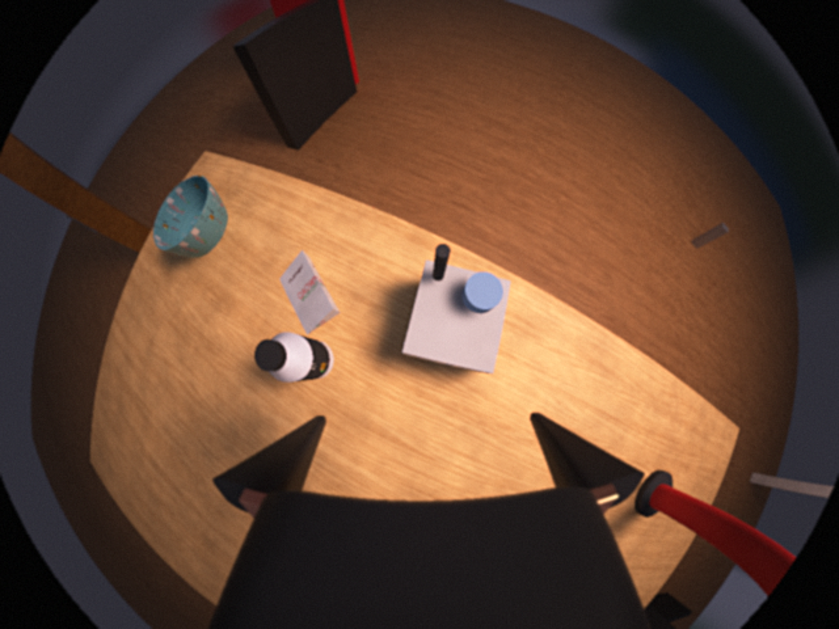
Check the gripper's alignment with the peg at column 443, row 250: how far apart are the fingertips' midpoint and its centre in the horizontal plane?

0.123 metres

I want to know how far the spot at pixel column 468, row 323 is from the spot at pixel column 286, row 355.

0.187 metres

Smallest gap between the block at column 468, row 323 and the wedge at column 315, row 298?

0.099 metres

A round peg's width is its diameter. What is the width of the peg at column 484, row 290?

0.039 metres

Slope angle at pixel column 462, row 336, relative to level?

0 degrees

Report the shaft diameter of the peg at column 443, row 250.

0.013 metres

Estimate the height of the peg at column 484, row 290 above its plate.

0.023 metres

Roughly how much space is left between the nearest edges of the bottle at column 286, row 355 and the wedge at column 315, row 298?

0.009 metres

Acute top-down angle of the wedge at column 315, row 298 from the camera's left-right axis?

57 degrees

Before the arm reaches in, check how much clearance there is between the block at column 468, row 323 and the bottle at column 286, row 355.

0.096 metres

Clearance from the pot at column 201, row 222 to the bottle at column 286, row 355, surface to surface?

0.242 metres

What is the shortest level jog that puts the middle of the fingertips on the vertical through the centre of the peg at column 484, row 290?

0.117 metres

